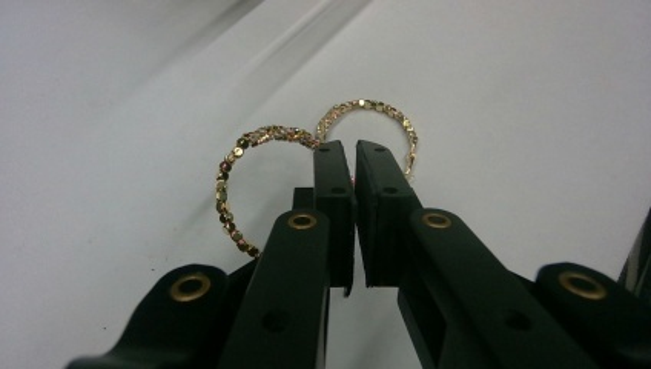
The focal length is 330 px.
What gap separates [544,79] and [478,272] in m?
0.144

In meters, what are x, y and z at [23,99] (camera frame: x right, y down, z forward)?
(-0.135, -0.038, 0.148)

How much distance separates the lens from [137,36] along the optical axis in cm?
16.3

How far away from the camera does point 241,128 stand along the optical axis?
0.146 m

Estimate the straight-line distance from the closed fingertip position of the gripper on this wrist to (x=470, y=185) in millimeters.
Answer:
57

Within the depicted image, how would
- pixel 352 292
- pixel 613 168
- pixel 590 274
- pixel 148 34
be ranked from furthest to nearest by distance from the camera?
pixel 148 34, pixel 613 168, pixel 352 292, pixel 590 274

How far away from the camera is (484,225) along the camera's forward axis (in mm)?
132

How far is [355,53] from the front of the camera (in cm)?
16.3

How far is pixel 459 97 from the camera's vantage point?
15.5 cm

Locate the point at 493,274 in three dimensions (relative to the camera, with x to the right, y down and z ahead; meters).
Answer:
(0.031, 0.016, 0.061)

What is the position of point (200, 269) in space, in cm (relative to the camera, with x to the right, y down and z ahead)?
(-2.5, 1.7, 6.6)

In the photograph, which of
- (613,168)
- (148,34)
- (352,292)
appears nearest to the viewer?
(352,292)

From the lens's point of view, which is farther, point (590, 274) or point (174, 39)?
point (174, 39)

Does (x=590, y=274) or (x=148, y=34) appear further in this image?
(x=148, y=34)

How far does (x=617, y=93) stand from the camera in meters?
0.159

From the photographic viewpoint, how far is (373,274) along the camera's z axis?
0.288ft

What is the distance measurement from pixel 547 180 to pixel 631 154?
0.044 meters

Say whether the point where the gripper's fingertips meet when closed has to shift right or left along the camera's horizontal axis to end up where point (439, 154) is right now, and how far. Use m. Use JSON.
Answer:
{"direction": "right", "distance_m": 0.039}

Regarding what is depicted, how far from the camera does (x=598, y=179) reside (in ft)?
0.464

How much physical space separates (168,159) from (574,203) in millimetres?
170

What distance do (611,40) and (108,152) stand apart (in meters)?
0.250

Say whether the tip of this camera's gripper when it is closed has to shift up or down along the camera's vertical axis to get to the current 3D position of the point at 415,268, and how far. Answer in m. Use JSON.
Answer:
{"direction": "down", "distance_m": 0.018}

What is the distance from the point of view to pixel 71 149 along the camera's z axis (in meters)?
0.139

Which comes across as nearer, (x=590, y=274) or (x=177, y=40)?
(x=590, y=274)

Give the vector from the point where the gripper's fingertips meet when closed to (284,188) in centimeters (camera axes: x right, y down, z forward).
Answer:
(-2.6, 0.0, 2.4)

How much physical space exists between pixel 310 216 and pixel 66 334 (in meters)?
0.101

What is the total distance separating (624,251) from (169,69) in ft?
0.684
